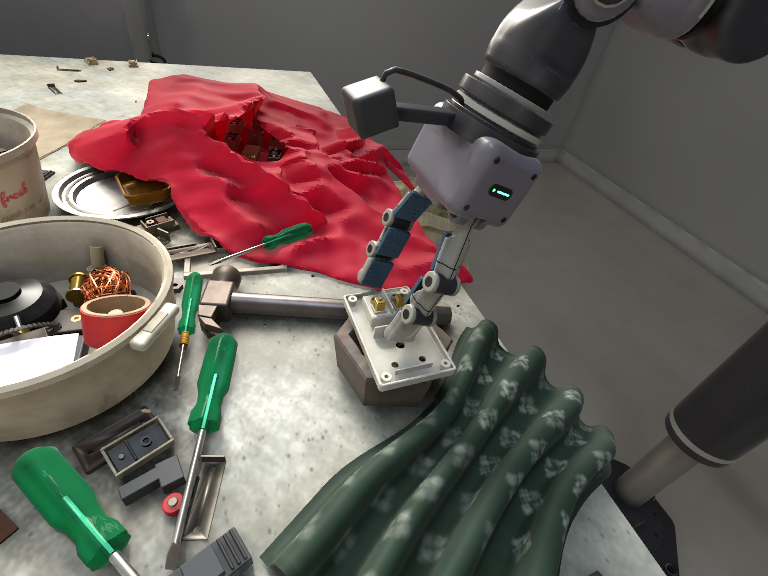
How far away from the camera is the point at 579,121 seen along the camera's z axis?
2.647 meters

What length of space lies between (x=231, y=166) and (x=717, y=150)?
2341mm

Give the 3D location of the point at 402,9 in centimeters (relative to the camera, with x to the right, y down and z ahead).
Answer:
(8.8, -131.8, 191.8)

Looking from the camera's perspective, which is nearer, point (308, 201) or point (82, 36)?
point (308, 201)

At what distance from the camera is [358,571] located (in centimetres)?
24.5

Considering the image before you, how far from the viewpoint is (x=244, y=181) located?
1.605ft

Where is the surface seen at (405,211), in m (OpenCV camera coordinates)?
(0.017, -0.061, 0.324)

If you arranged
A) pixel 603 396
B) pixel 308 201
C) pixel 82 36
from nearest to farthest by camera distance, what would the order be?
1. pixel 308 201
2. pixel 82 36
3. pixel 603 396

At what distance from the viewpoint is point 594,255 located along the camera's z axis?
1.988 m

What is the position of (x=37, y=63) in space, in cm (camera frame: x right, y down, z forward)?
(-71.5, -46.3, 83.6)

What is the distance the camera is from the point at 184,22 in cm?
168.3

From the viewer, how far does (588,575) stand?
0.261m

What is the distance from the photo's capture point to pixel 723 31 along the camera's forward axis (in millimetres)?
225

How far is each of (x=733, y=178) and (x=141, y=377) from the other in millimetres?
2467

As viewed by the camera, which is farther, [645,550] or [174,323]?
[174,323]

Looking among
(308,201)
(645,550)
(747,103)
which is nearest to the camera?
(645,550)

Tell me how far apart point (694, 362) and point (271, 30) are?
2.204 meters

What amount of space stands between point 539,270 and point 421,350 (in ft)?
5.391

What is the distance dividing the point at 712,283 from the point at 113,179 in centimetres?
239.3

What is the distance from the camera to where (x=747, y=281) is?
1.870 meters

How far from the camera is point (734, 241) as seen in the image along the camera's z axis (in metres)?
1.911

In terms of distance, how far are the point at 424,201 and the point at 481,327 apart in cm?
14.4

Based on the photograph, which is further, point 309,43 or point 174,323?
point 309,43
